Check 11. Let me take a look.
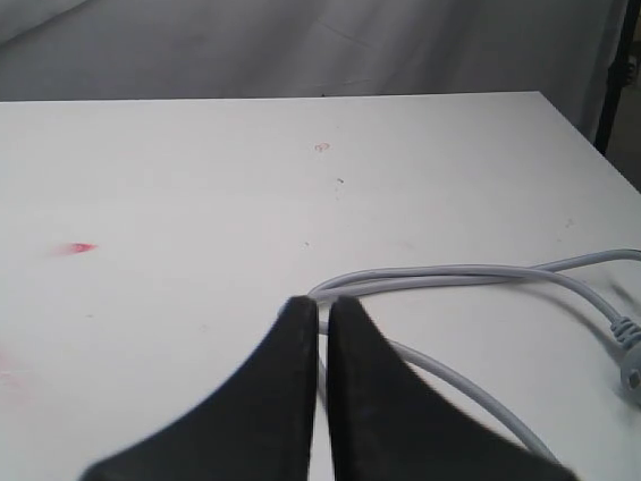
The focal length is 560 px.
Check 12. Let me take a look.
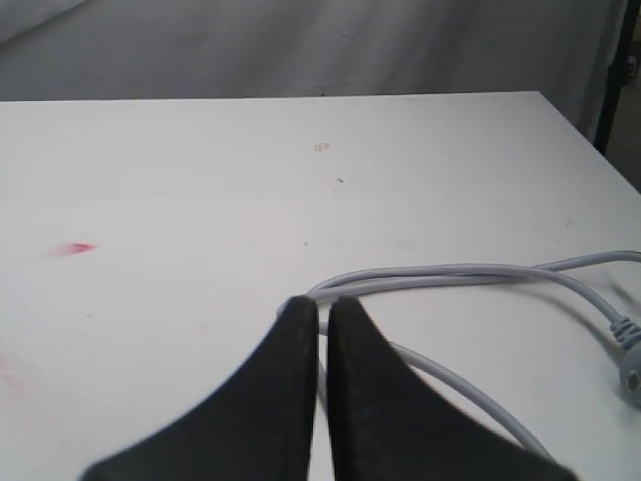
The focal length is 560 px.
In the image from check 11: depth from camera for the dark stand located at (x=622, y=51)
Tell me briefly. Its depth is about 910mm.
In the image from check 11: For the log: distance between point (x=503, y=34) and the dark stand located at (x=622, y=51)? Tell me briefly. About 189mm.
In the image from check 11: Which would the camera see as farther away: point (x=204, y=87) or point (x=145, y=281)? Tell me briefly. Point (x=204, y=87).
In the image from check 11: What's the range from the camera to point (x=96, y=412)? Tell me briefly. Estimated at 309mm.
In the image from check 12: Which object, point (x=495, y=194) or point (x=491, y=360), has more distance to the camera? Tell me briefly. Point (x=495, y=194) sits farther back.
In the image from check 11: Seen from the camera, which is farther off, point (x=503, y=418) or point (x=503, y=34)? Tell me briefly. Point (x=503, y=34) lies farther out.
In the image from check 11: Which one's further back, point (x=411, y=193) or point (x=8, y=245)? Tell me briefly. Point (x=411, y=193) sits farther back.
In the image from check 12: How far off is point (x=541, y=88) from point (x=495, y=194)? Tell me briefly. Just about 592mm.
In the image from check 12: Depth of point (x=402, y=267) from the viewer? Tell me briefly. 412mm from the camera.
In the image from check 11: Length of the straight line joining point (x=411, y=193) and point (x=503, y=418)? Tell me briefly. Just about 235mm.
